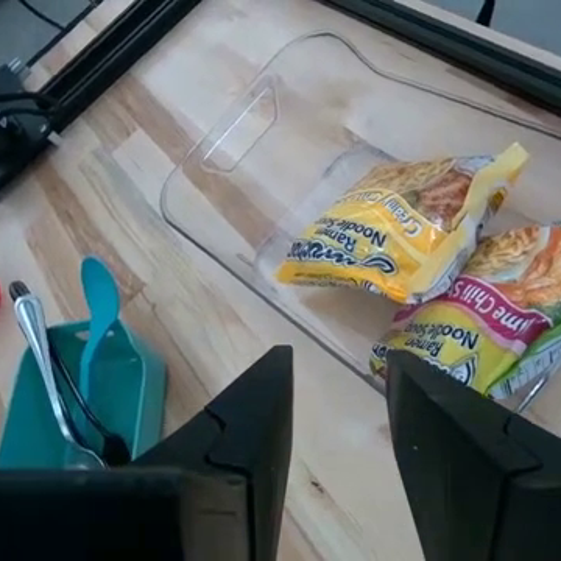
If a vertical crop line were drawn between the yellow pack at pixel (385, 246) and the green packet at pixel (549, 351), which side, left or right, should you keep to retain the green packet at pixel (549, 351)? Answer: right
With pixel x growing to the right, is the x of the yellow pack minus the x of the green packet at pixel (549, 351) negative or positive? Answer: negative
